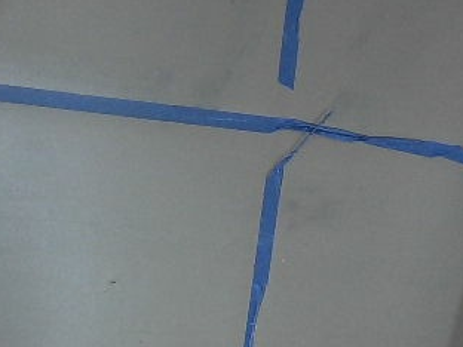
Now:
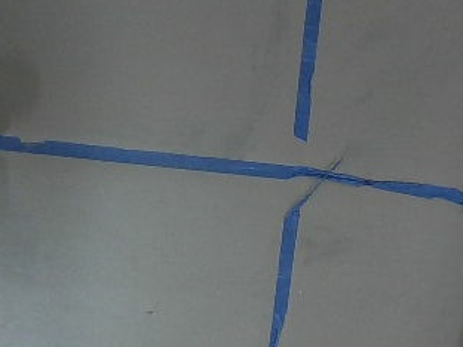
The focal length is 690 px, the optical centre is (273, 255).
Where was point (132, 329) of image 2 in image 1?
[93, 301]
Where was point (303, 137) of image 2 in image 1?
[289, 84]
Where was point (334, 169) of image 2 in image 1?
[324, 122]
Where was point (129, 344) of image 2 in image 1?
[90, 317]
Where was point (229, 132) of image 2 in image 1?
[203, 77]
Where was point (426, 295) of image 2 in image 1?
[423, 266]
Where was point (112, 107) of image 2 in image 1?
[64, 44]
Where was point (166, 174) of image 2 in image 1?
[130, 125]
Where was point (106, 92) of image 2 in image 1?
[57, 27]
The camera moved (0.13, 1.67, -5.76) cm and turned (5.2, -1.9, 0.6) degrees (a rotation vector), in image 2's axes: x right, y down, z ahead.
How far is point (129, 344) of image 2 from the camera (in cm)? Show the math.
Match in image 1: (90, 317)
Lens distortion: small
Without the rotation = (90, 317) rotated by (-5.2, 1.9, -0.6) degrees = (113, 382)
Parallax in y = 382 − 344 = 38 px
Pixels from centre = 382 − 255 = 127 px
Depth = (focal length × move down − pixels from centre × move ahead) ÷ parallax = (690 × 1.67 − 127 × (-5.76)) ÷ 38 = (1152.3 − (-731.52)) ÷ 38 = 1883.82 ÷ 38 = 49.6 cm
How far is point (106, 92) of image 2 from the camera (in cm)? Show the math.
Match in image 1: (57, 27)
Lens distortion: small
Without the rotation = (57, 27) rotated by (-5.2, 1.9, -0.6) degrees = (85, 99)
Parallax in x = 85 − 106 = -21 px
Pixels from centre = 85 − 273 = -188 px
Depth = (focal length × move right − pixels from centre × move ahead) ÷ parallax = (690 × 0.13 − (-188) × (-5.76)) ÷ (-21) = (89.7 − 1082.88) ÷ (-21) = -993.18 ÷ (-21) = 47.3 cm
